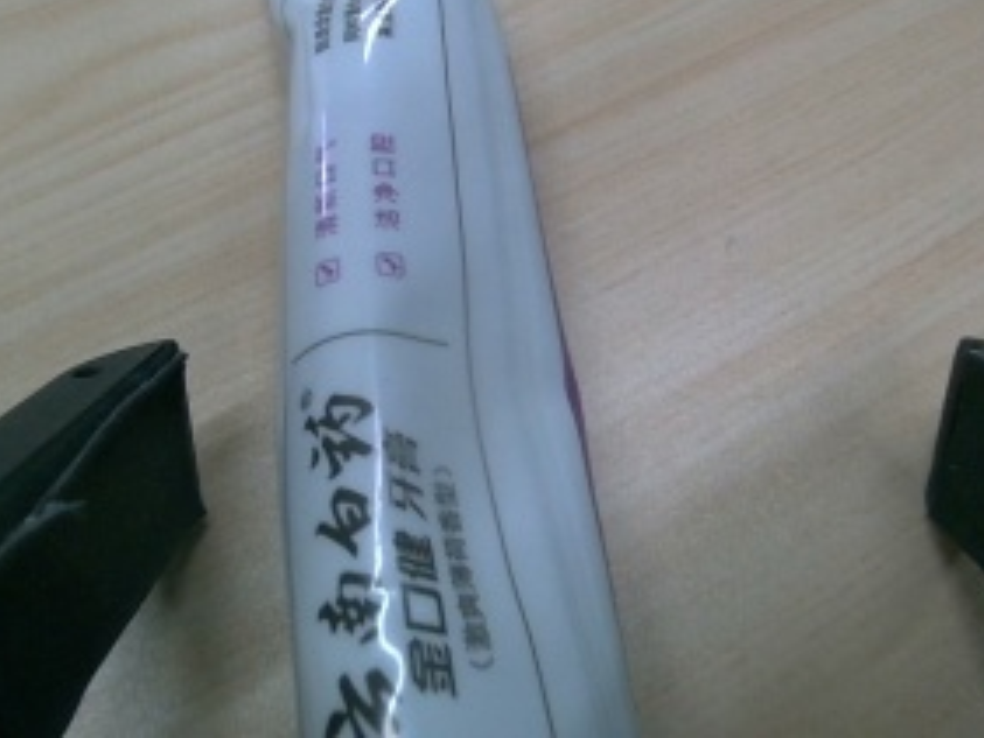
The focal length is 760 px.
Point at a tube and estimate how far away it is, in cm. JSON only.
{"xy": [453, 606], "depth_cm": 6.7}
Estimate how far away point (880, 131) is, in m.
0.132
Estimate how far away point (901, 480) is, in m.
0.105
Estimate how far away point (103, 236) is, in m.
0.123
